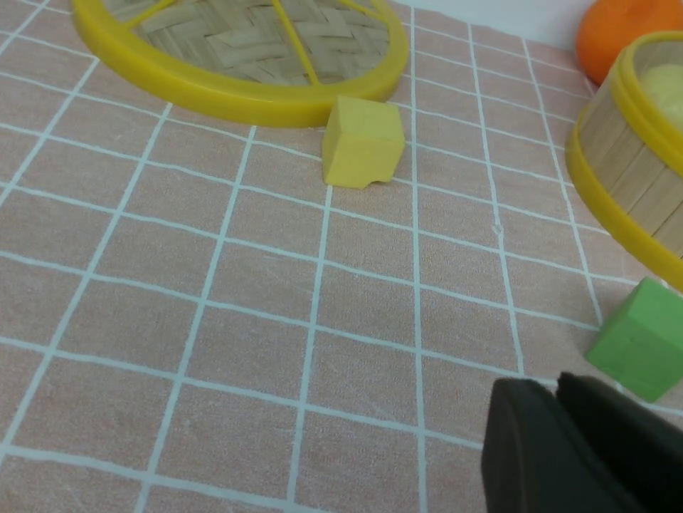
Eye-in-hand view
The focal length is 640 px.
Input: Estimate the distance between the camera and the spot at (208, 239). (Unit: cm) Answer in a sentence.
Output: The scene depth at the spot at (208, 239) is 29.1 centimetres.
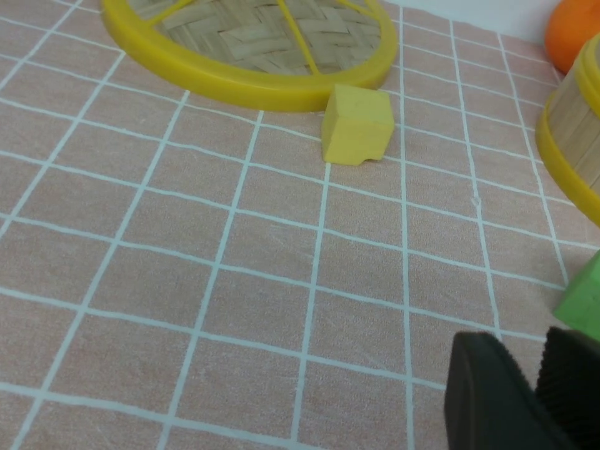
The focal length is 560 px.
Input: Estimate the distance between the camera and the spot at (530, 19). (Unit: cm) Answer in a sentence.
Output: The scene depth at the spot at (530, 19) is 52.3 centimetres.
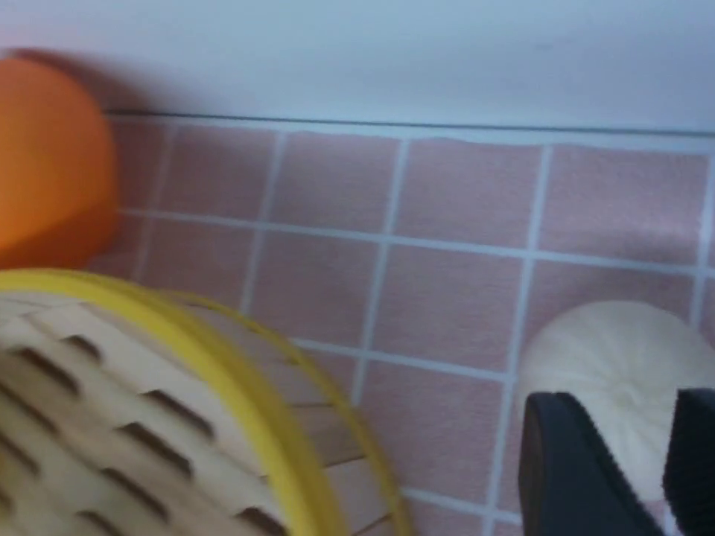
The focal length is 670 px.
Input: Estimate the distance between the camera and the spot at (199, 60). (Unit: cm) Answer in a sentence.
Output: The scene depth at the spot at (199, 60) is 23.2 centimetres.
